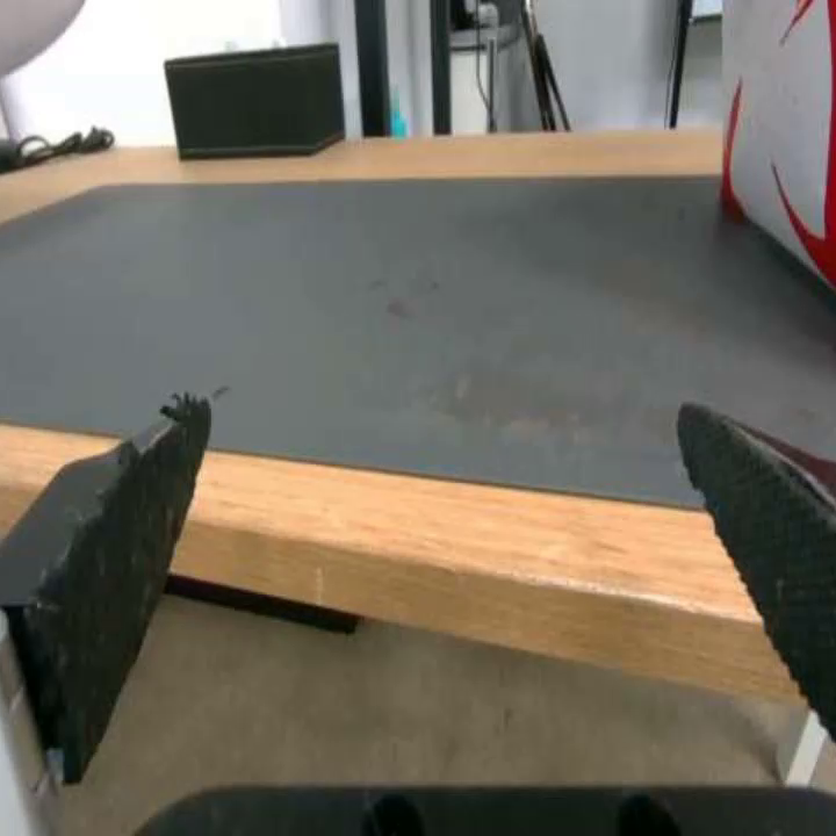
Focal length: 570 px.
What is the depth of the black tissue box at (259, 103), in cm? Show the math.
True size ≈ 22.3 cm
Edges: (172, 112), (341, 96)
Size in pixels = √((341 - 172)² + (112 - 96)²) = 170 px
Distance = focal length × true size / size in pixels = 570 × 22.3 / 170 = 74.8 cm
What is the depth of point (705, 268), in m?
0.331
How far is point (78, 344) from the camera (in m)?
0.324
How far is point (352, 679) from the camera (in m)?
1.115
